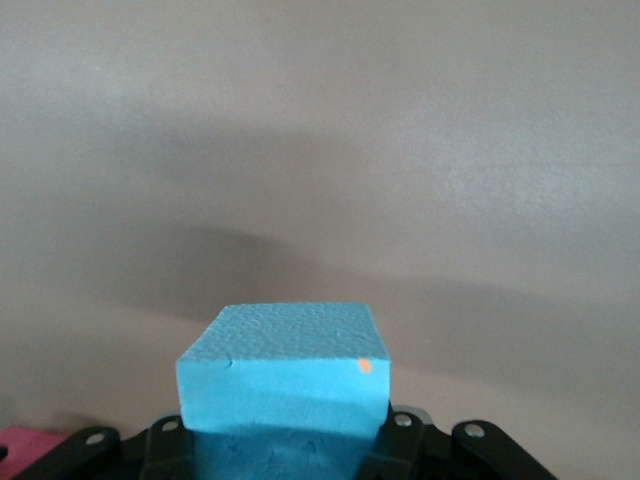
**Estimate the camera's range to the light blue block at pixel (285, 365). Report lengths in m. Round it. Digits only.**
0.10

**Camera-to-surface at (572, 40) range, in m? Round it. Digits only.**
0.23

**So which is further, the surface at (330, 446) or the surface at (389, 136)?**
surface at (389, 136)

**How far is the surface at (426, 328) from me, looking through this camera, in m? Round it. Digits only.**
0.27

